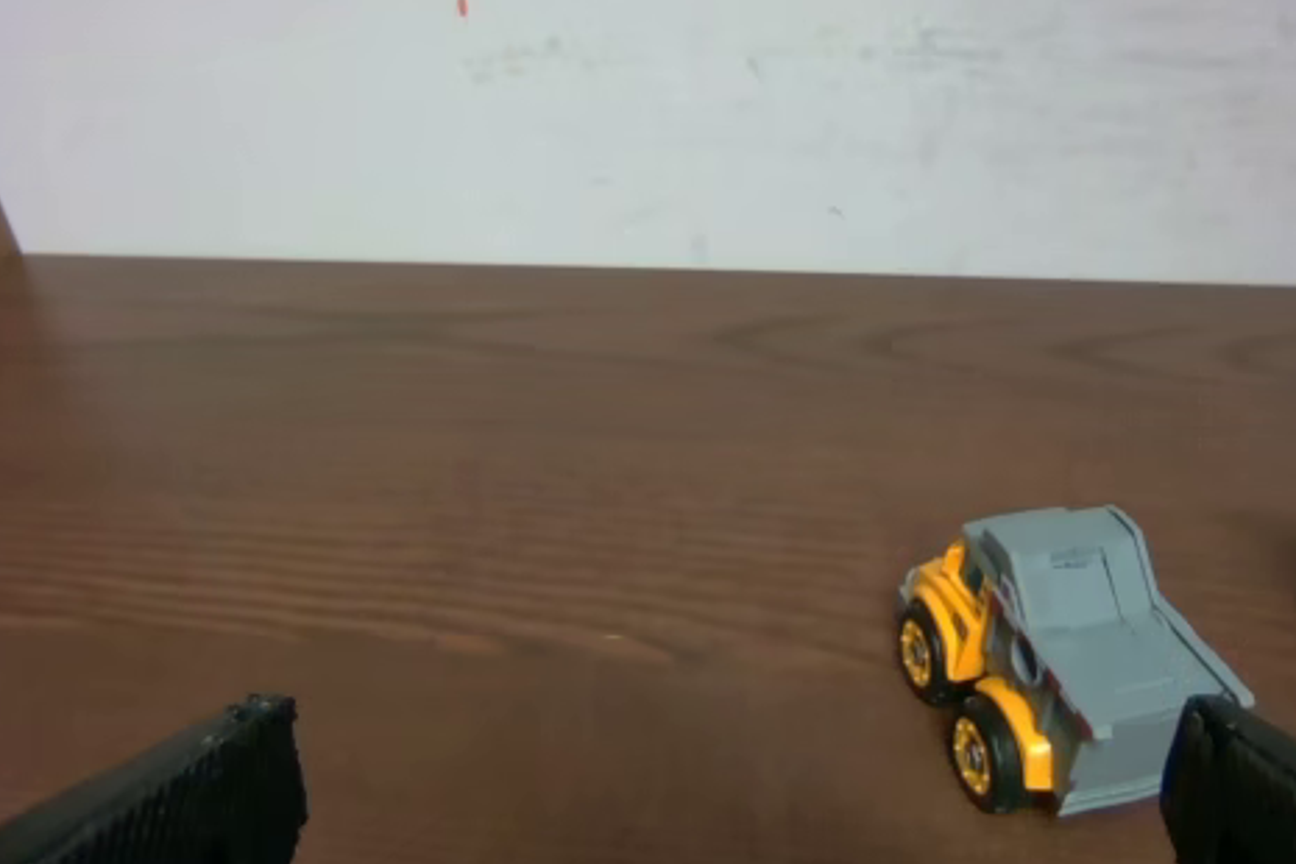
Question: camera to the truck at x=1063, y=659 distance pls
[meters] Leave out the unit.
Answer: 0.243

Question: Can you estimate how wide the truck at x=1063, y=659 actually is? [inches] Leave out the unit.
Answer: 3.0

